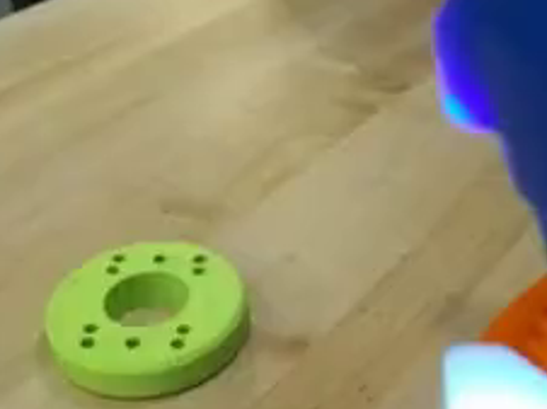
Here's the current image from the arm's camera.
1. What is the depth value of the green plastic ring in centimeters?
41.1
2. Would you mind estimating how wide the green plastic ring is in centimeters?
8.6
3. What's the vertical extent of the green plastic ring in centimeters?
2.0
